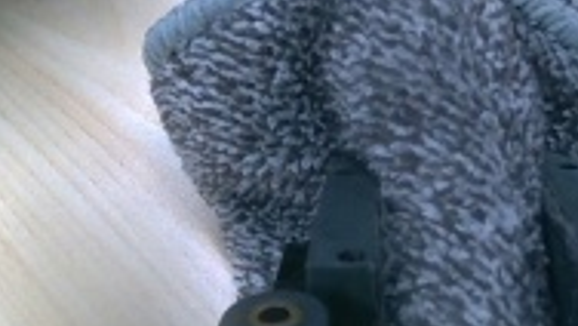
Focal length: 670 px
Tell me the distance from the viewpoint to the point at (102, 244). -> 0.130 metres, roughly.
Camera-to-point at (38, 69) range? -> Its depth is about 0.154 metres.
How far away does the point at (364, 299) sit from the point where this was shot? -> Around 0.070 metres.
What's the depth of the point at (551, 23) in this frame? -> Somewhere near 0.085 metres.
How far would I have to move to get from the point at (38, 69) to the point at (16, 127) in a straight line? -> Approximately 0.015 metres.
Is the gap between the camera and the point at (102, 278) smaller than 0.05 metres? -> No.
